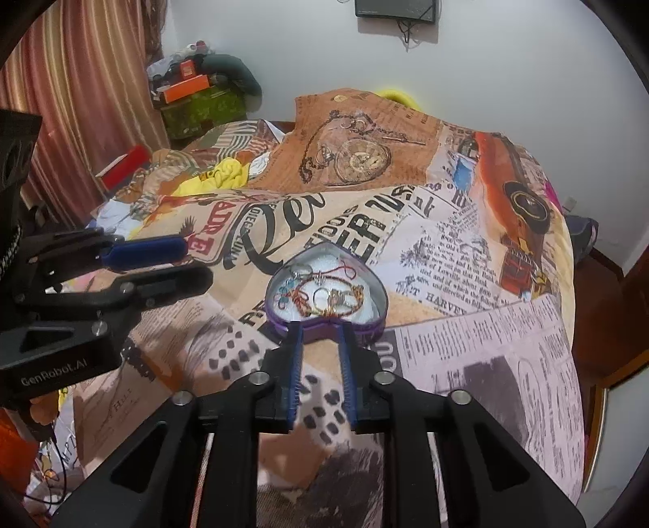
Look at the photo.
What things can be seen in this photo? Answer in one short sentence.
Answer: A bed with a printed cover, a container of bracelets, striped curtains, a yellow cloth, a pile of items in the far corner and black robot arms.
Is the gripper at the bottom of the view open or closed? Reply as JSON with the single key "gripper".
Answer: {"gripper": "open"}
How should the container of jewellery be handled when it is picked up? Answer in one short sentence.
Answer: Grip it gently by its outer sides and keep it level so the pieces inside don't spill.
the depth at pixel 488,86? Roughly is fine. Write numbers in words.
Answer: seventy-six centimetres
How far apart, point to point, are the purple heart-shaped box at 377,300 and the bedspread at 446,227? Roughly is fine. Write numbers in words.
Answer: sixteen centimetres
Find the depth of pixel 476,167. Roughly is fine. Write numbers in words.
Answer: fifty centimetres
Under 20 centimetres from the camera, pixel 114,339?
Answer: yes
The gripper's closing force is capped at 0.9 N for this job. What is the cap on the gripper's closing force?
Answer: 0.9 N
